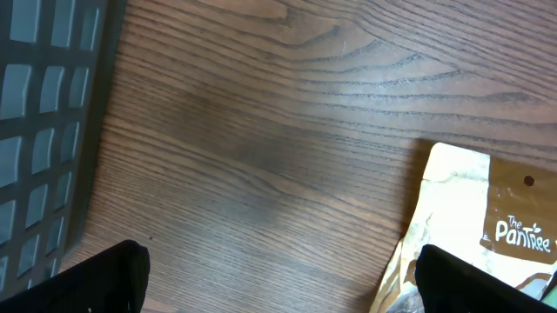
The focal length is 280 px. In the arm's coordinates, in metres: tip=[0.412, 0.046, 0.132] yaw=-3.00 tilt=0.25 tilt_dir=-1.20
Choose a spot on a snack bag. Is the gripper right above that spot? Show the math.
Snack bag: pixel (484, 216)
Going straight down, the gripper lands at: (288, 162)
Error right in the image ≈ 0.151 m
Error up in the image ≈ -0.037 m
Image right, in the arm's axes = (cos(yaw), sin(yaw)) = (cos(-3.00), sin(-3.00)) = (-0.990, -0.141)
Image up, in the arm's axes = (-sin(yaw), cos(yaw)) = (0.141, -0.990)
Move = error right × image right + error up × image up = 0.151 × (-0.990, -0.141) + (-0.037) × (0.141, -0.990) = (-0.155, 0.015) m
Goal = tip + move = (0.412, 0.046) + (-0.155, 0.015) = (0.257, 0.061) m
Length of the move = √((-0.155)² + 0.015²) = 0.156 m
Lined up (within 0.02 m)? 0.156 ≥ 0.02, so no
